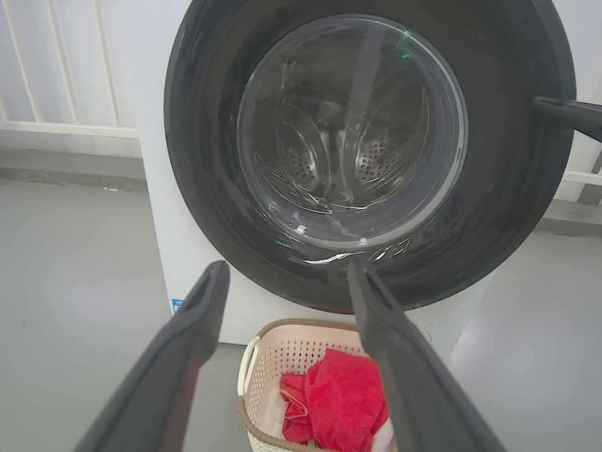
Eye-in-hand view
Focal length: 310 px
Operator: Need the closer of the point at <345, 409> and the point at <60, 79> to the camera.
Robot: the point at <345, 409>
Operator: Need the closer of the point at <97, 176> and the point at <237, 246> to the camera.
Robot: the point at <237, 246>
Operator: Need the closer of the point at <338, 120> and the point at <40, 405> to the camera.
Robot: the point at <338, 120>
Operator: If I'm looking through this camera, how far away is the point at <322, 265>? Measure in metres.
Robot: approximately 0.496 meters
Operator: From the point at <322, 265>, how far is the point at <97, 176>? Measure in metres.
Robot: approximately 1.275 meters
